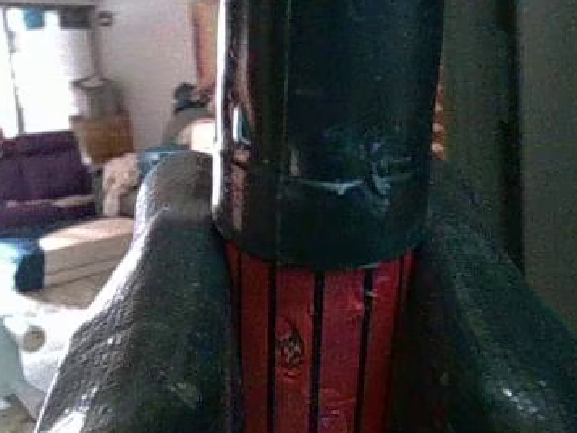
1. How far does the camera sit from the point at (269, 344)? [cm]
7.1
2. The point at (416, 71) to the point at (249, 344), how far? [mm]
33
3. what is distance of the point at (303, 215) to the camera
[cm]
6.4
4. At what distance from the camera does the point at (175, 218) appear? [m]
0.072
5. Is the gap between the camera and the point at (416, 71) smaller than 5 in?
yes
